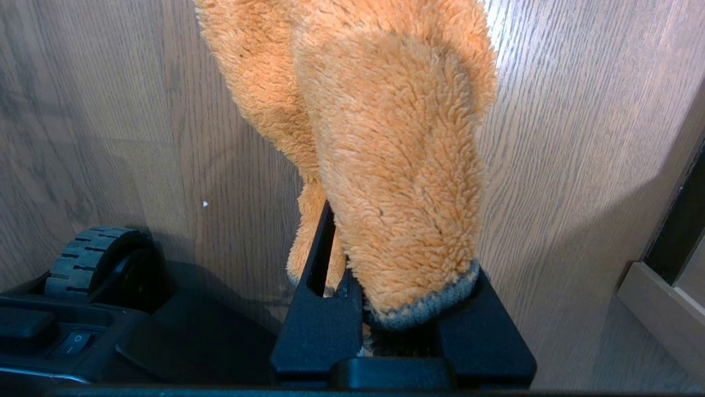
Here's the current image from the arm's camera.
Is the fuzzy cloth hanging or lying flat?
It is hanging bunched up from the gripper.
the depth at the pale wooden ledge at 660,309, in inches? No need to be exact.
15 in
Is it pixel 195,126 or pixel 42,232 that's closer to the camera?
pixel 195,126
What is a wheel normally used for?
A wheel is normally used to let something roll along the ground.
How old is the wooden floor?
I can't tell the floor's age from the photo.
Give the depth of pixel 668,66 relative to the camera. I need it in inches. No need to be exact.
13 in
